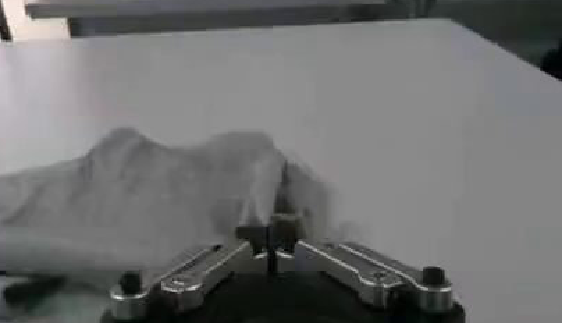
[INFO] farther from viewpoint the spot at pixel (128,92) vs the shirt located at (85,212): spot at pixel (128,92)
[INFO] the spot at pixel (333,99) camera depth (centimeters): 41.8
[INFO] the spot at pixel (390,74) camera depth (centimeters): 46.7
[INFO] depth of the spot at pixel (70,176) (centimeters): 29.6
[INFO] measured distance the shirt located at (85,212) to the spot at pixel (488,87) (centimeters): 36.4
